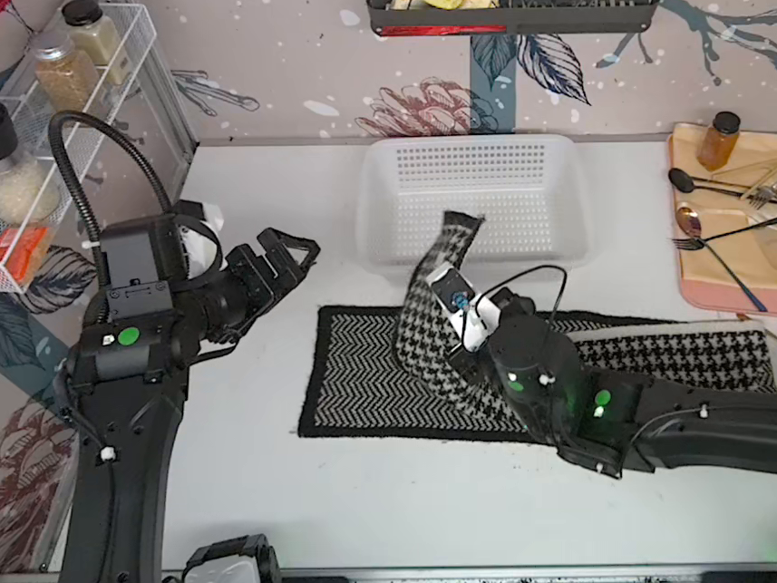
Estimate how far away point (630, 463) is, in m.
0.577
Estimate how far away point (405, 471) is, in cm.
86.2
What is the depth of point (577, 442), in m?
0.580
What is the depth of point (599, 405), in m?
0.593
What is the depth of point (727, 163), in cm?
117.7
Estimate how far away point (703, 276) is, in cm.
103.2
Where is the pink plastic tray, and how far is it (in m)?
(771, 238), 1.079 m
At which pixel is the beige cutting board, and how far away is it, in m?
(767, 215), 1.109 m
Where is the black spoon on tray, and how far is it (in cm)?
(681, 179), 115.3 cm
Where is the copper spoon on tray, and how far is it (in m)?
(686, 218), 1.089 m
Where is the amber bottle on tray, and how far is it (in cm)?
(716, 146), 114.6 cm
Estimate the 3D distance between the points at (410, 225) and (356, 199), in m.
0.127
